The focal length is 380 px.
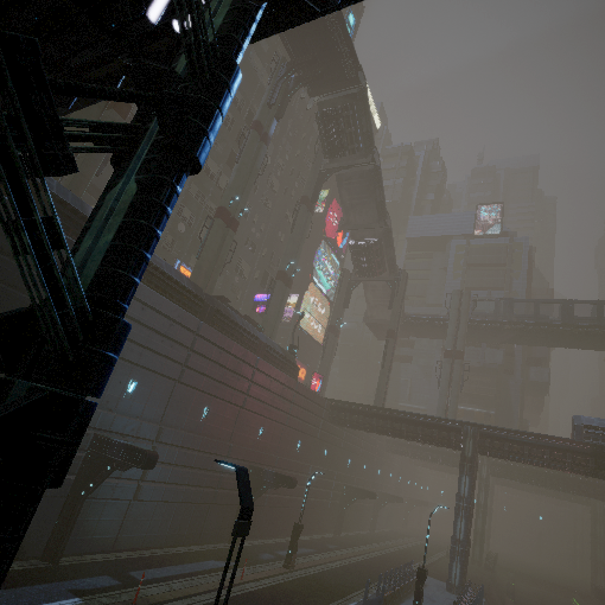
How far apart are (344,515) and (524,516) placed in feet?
177

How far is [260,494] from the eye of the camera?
2463 centimetres

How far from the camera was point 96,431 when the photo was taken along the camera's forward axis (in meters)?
16.8

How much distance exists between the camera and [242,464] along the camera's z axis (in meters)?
25.1

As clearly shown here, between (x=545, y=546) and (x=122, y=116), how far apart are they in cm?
9023

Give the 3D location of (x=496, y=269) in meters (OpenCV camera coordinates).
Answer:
(31.62, -5.22, 61.21)

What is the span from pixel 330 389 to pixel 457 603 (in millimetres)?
57802

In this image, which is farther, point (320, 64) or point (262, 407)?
point (320, 64)

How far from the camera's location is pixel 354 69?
34.7 metres

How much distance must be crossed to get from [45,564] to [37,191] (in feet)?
58.6

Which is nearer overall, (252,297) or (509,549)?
(252,297)

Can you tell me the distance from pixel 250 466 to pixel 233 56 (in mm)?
25718

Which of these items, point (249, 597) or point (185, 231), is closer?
point (249, 597)

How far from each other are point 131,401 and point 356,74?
33296 millimetres

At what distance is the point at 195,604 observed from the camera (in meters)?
14.1

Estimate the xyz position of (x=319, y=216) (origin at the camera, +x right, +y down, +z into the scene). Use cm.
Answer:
(262, -1252, 5651)

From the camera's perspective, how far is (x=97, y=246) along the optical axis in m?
3.45

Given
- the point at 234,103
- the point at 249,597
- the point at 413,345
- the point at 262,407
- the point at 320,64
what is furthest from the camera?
the point at 413,345

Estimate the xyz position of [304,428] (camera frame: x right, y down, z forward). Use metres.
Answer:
(0.19, 10.90, 32.09)

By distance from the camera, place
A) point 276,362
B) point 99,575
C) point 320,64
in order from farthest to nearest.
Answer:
point 320,64 > point 276,362 > point 99,575

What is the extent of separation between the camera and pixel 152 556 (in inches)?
711

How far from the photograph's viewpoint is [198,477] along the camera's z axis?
71.2 ft

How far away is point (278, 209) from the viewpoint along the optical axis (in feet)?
153
